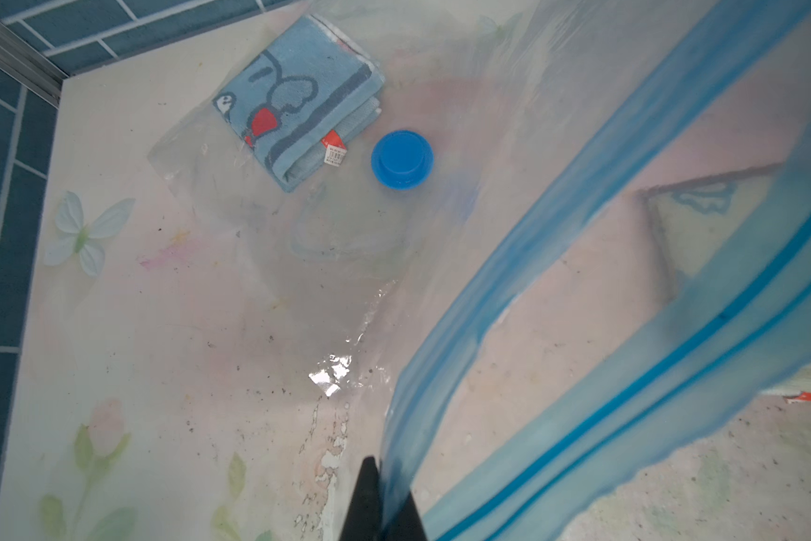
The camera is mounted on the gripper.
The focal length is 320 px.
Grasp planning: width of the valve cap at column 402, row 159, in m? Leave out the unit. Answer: 0.055
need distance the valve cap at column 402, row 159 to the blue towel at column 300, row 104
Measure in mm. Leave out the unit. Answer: 131
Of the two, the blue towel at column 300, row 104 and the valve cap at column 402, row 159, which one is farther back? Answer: blue towel
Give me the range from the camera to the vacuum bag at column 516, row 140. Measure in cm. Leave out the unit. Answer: 27.4
